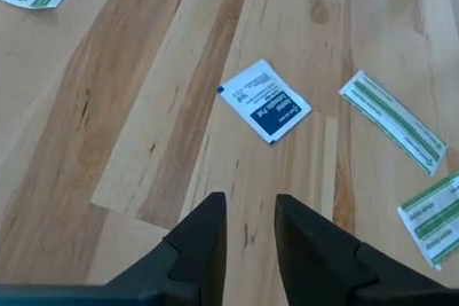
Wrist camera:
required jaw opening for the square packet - 5.1 cm
